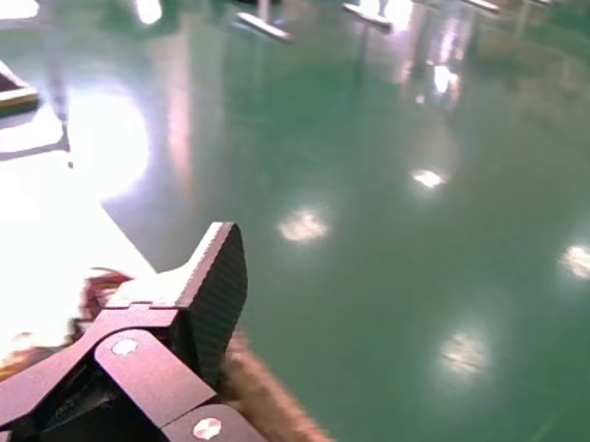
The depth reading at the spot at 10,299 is eighty-nine centimetres.
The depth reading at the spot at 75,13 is four hundred nine centimetres.
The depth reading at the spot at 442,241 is two hundred twenty-two centimetres.
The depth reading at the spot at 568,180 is two hundred sixty-one centimetres.
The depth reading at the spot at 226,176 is two hundred fifty-three centimetres.
